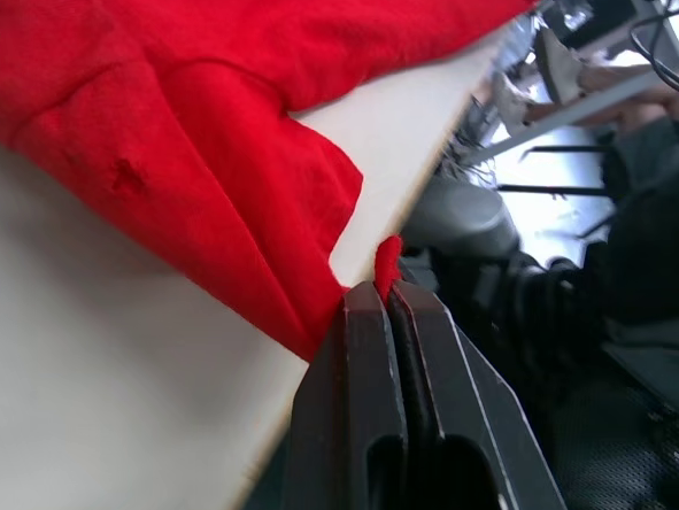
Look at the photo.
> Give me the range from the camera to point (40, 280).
Estimated at 10.2 centimeters.
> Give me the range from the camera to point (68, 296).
Estimated at 10.4 centimeters.
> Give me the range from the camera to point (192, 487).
Estimated at 11.4 centimeters.
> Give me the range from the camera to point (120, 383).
Estimated at 10.8 centimeters.
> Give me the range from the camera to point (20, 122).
Estimated at 9.0 centimeters.
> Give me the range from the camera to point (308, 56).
Estimated at 16.5 centimeters.
